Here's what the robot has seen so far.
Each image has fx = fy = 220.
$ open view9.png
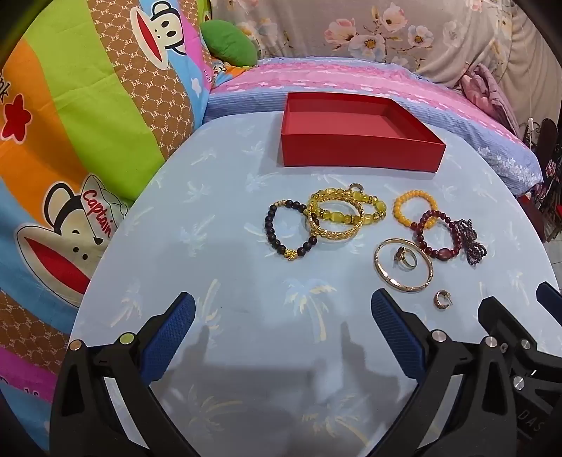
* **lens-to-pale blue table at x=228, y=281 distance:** 180 millimetres
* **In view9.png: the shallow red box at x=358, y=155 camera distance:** 263 millimetres
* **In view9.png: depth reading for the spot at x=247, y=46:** 743 millimetres
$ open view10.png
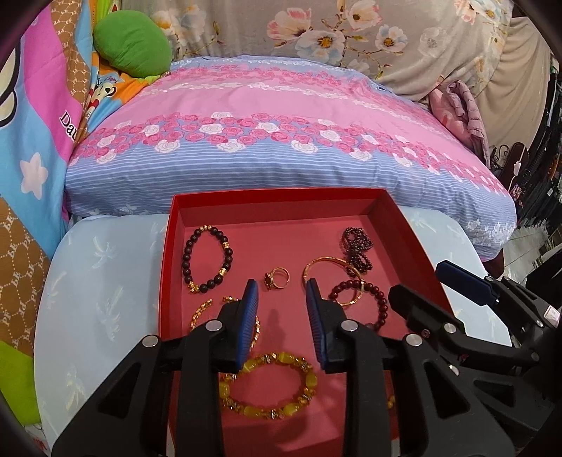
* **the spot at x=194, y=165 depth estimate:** 247 millimetres
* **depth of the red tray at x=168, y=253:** 159 millimetres
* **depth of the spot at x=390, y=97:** 742 millimetres
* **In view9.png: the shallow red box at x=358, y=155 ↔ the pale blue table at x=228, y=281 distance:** 222 millimetres
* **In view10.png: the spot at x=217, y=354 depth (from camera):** 66 millimetres
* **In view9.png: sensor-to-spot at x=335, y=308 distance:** 157 millimetres
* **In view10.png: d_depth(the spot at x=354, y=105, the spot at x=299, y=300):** 304 millimetres
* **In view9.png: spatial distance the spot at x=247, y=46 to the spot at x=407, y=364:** 1155 millimetres
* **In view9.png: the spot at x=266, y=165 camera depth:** 292 millimetres
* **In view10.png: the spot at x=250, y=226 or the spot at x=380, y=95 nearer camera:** the spot at x=250, y=226
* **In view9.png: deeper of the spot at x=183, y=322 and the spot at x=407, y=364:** the spot at x=183, y=322
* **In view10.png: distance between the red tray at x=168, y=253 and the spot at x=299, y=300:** 123 millimetres
